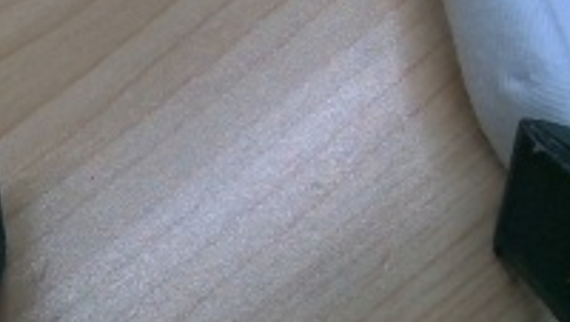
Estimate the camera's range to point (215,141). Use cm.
11.0 cm
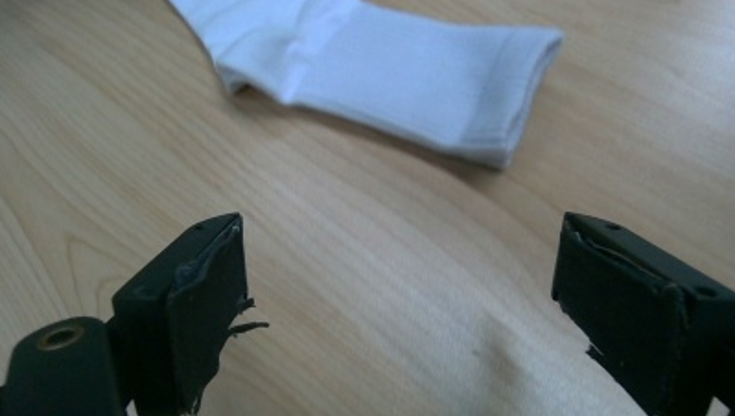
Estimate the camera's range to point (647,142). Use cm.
16.8 cm
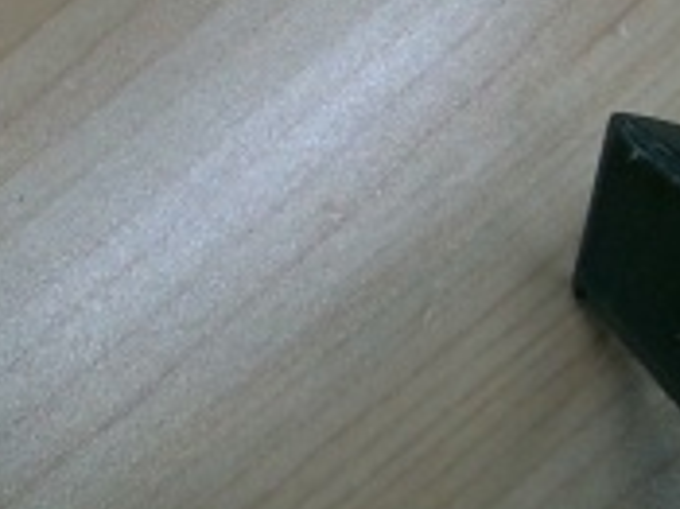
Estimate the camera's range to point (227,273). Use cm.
10.3 cm
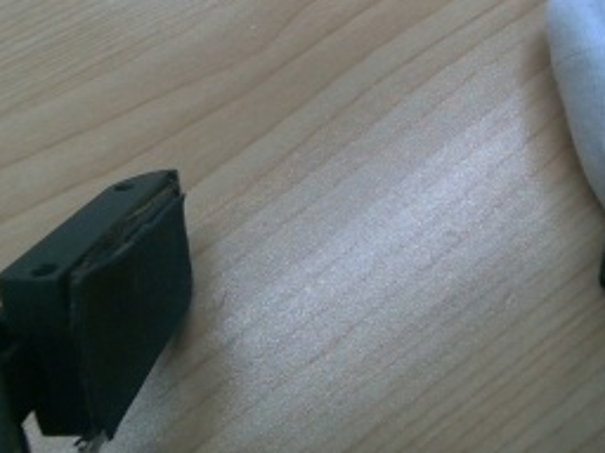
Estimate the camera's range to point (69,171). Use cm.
11.8 cm
